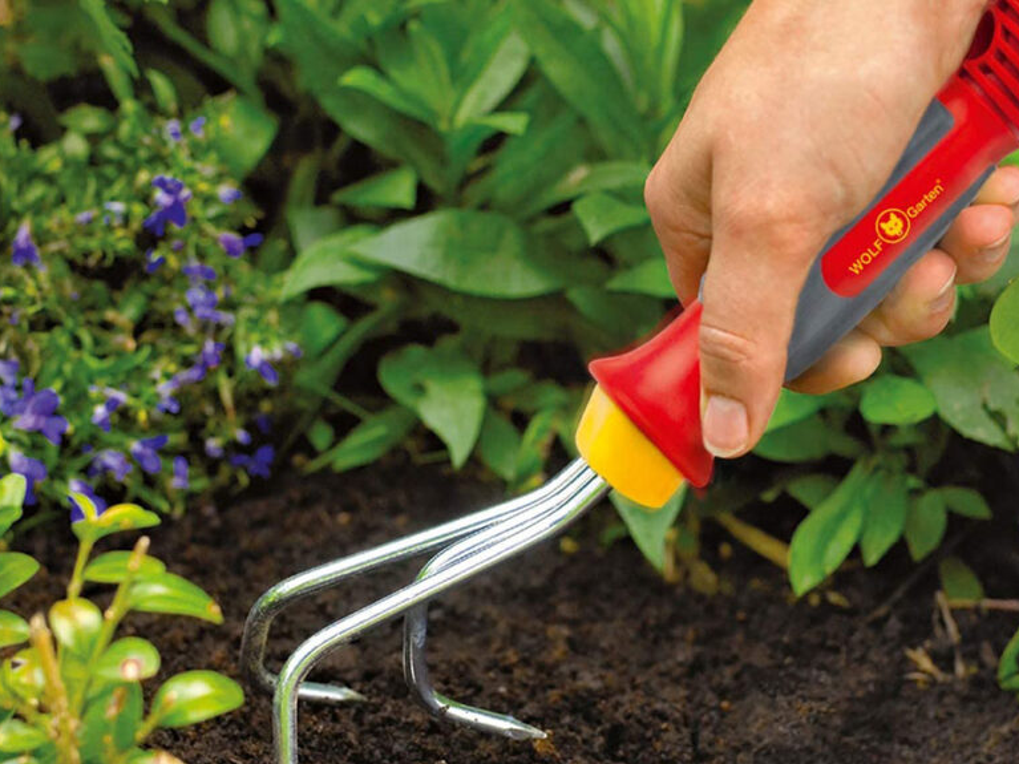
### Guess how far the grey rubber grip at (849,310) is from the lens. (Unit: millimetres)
542 mm

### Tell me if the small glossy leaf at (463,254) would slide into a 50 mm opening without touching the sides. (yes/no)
yes

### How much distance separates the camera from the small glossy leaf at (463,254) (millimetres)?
695 mm

